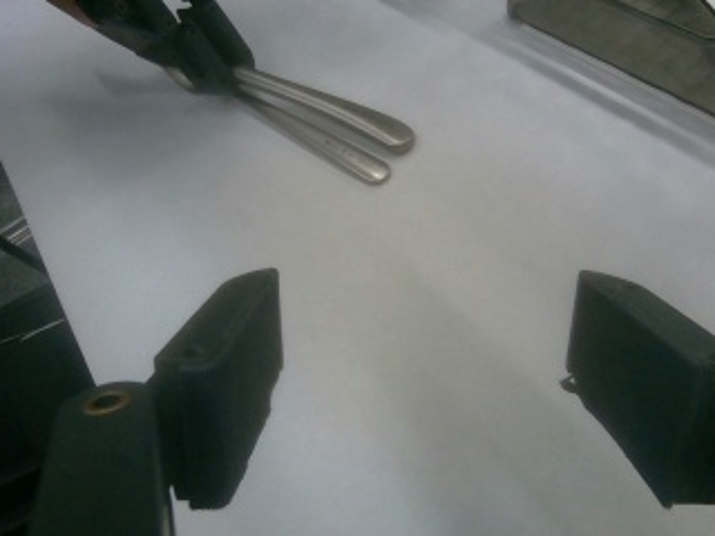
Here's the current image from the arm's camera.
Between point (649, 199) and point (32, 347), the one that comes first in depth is point (649, 199).
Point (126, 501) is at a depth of 0.051 m.
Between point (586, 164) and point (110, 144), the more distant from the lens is point (110, 144).
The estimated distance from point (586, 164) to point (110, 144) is 0.249 m.
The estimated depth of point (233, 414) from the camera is 0.073 m.
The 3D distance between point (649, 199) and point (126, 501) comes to 0.204 m.
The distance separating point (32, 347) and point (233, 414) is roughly 0.300 m.
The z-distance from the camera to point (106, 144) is 0.279 m.
